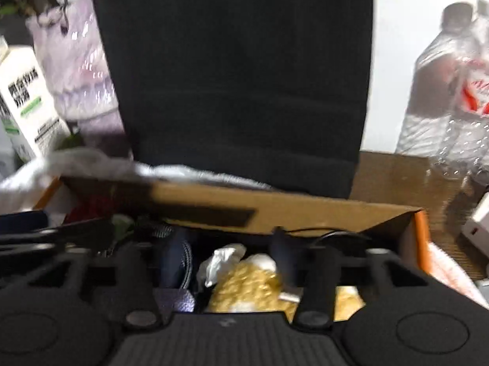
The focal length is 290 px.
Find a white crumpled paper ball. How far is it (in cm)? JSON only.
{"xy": [222, 263], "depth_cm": 18.3}
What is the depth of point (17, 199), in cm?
27.3
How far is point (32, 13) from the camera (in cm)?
25.6
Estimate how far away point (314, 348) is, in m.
0.046
